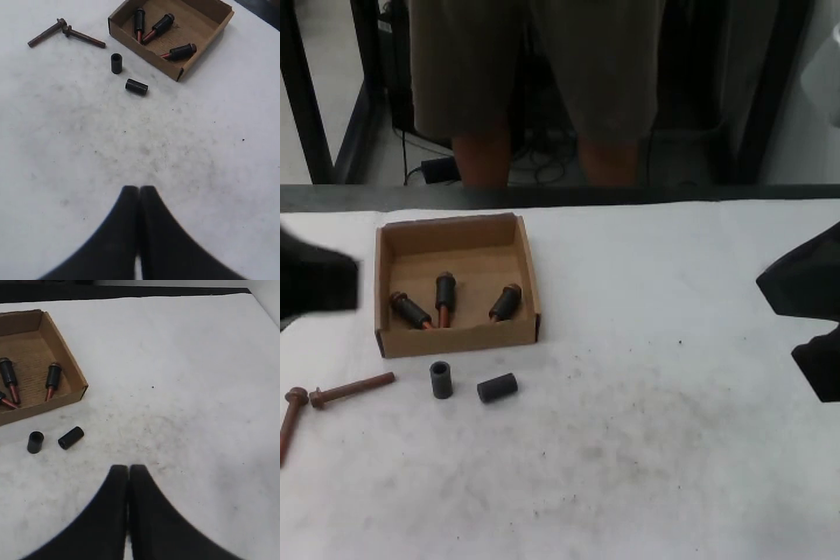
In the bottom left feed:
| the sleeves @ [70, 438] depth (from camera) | 0.393m |
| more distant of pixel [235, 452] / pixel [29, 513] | Pixel [235, 452] |
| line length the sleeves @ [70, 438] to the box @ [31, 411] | 0.064m |
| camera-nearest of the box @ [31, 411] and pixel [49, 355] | The box @ [31, 411] |
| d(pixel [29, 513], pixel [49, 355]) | 0.246m |
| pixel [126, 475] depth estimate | 0.104m |
